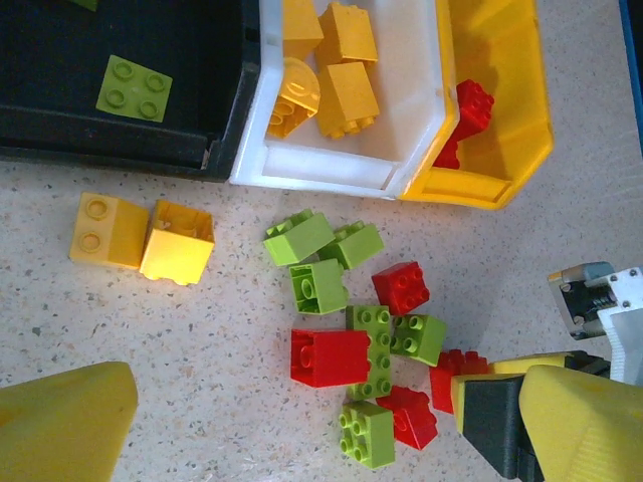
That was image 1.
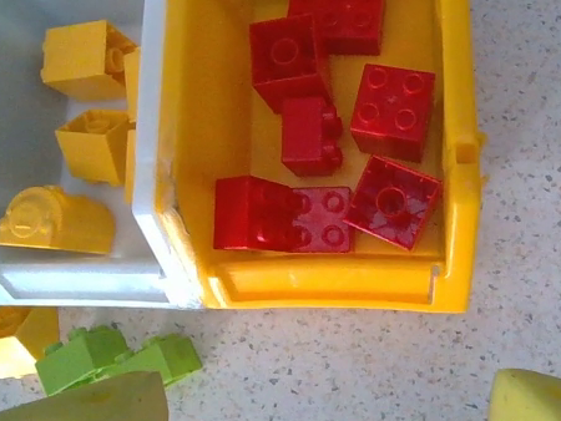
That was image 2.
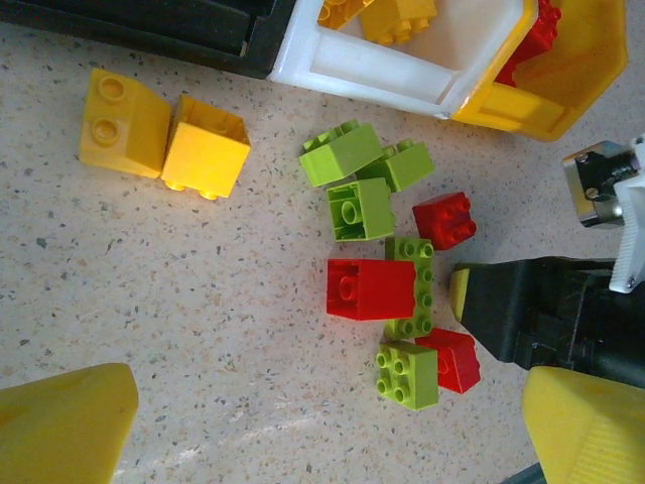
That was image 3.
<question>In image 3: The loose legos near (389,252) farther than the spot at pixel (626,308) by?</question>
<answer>How much farther the loose legos near (389,252) is than the spot at pixel (626,308) from the camera: 7.4 centimetres.</answer>
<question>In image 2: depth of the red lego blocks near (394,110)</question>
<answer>Judging by eye, the red lego blocks near (394,110) are 20.8 centimetres from the camera.</answer>
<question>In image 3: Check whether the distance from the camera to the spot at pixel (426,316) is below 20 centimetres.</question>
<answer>No.</answer>
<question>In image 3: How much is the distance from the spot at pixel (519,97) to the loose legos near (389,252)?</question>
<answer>The vector from the spot at pixel (519,97) to the loose legos near (389,252) has a length of 13.5 centimetres.</answer>
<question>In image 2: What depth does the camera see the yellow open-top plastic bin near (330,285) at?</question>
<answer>Looking through the camera, the yellow open-top plastic bin near (330,285) is about 21.0 centimetres away.</answer>
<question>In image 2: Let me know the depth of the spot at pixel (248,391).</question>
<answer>The estimated depth of the spot at pixel (248,391) from the camera is 25.3 centimetres.</answer>
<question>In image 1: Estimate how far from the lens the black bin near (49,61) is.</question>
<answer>The camera is separated from the black bin near (49,61) by 20.3 centimetres.</answer>
